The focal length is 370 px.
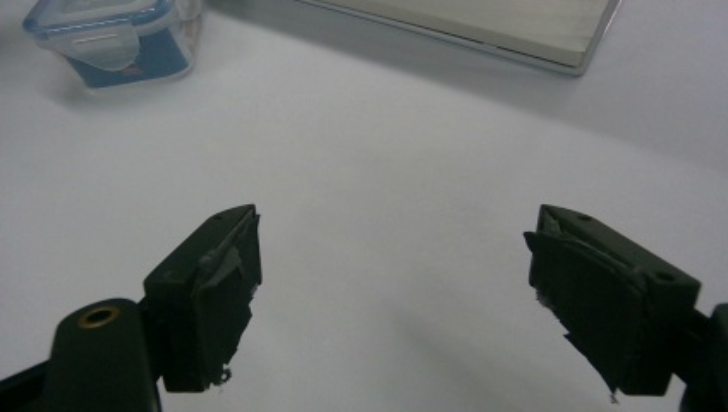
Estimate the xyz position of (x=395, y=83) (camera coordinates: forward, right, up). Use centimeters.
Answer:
(23.9, 2.1, 7.8)

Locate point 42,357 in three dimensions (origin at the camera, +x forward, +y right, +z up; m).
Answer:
(0.158, -0.137, -0.065)

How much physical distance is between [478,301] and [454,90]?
0.134 meters

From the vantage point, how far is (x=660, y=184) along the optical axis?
17.9 cm

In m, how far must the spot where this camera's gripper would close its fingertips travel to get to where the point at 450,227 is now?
0.072

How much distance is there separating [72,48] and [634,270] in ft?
0.980

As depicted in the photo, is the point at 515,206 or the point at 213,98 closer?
the point at 515,206

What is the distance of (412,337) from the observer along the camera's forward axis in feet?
0.490

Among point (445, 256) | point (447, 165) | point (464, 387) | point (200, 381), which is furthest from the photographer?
point (447, 165)

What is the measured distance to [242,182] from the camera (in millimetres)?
204

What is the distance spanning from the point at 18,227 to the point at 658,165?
0.335 meters

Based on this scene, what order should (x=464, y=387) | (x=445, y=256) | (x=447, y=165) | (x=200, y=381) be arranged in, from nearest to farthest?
(x=200, y=381) → (x=464, y=387) → (x=445, y=256) → (x=447, y=165)

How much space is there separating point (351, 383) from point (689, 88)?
246 millimetres

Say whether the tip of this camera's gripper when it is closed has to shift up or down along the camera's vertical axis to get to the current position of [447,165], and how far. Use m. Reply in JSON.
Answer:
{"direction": "up", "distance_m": 0.028}

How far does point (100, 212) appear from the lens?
0.201 metres

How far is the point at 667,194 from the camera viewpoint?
0.176 m

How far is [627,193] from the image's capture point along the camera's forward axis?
0.584 feet

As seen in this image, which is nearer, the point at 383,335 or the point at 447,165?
the point at 383,335

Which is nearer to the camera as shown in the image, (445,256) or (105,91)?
(445,256)

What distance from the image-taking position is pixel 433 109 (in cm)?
22.2

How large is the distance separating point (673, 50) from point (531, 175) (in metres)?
0.144

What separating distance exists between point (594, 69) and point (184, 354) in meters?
0.265

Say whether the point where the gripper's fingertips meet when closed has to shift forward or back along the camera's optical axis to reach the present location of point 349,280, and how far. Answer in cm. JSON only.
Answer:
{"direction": "forward", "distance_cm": 5.3}

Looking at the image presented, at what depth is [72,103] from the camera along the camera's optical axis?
0.258m

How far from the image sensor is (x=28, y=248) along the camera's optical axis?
7.53 inches

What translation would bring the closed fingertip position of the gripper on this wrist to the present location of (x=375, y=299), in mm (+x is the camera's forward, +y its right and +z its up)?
(48, -4, -34)

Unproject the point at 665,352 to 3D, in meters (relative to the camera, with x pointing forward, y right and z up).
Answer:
(0.065, 0.053, -0.026)
